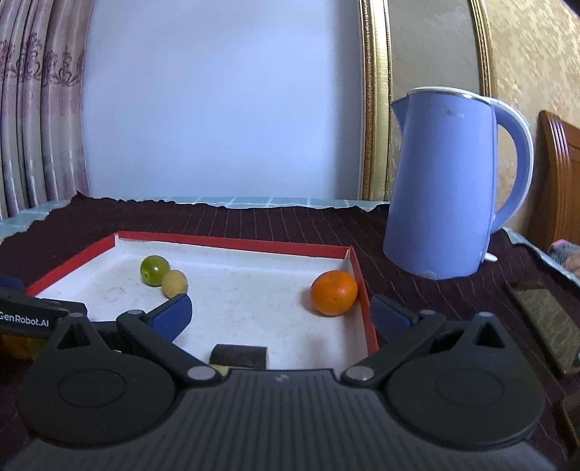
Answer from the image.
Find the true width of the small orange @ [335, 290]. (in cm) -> Approx. 4.1 cm
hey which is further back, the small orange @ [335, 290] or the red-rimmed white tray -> The red-rimmed white tray
